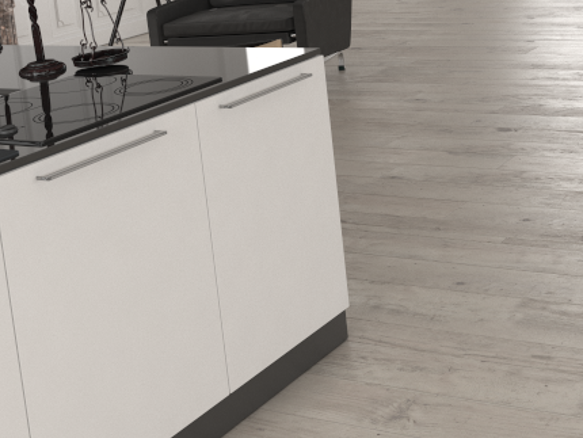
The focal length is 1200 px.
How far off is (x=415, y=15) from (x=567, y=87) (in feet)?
10.5

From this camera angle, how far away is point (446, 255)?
4.26m

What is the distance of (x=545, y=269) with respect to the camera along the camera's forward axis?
13.2ft

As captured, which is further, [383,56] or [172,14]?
[383,56]

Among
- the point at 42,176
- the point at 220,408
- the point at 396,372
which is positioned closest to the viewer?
the point at 42,176

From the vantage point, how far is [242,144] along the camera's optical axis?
10.4 feet

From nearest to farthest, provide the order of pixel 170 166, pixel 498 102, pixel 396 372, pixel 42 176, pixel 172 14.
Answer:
pixel 42 176 < pixel 170 166 < pixel 396 372 < pixel 498 102 < pixel 172 14

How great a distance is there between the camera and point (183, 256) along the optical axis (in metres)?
3.03

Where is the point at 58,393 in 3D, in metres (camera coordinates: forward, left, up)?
(2.74, 0.49, -0.36)

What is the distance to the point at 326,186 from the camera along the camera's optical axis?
138 inches

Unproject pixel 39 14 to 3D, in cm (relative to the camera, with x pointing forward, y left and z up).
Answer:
(918, 188, 154)

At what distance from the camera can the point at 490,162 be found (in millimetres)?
5290

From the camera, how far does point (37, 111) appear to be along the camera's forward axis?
2986 mm

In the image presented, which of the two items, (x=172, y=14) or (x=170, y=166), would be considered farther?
(x=172, y=14)

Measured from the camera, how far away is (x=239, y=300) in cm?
323

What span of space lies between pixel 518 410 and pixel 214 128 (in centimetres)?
106

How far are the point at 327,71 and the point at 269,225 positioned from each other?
14.8 feet

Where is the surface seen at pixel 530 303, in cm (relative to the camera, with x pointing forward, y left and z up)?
(377, -74, -26)

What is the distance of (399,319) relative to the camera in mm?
3793

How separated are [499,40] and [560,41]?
0.47 meters

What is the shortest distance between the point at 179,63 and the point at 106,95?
0.42 meters

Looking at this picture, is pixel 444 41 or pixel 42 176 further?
pixel 444 41

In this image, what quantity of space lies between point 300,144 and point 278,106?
0.50 feet
